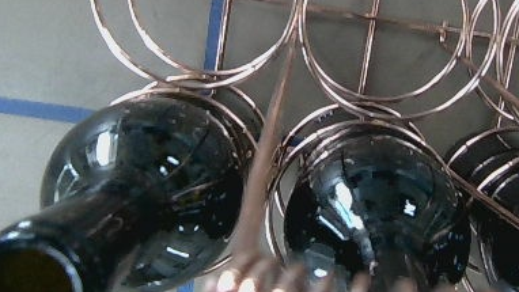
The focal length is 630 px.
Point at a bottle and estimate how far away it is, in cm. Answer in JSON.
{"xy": [143, 184], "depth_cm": 19.1}
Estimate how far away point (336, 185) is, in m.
0.223
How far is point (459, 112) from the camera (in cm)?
38.7
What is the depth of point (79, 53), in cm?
37.4
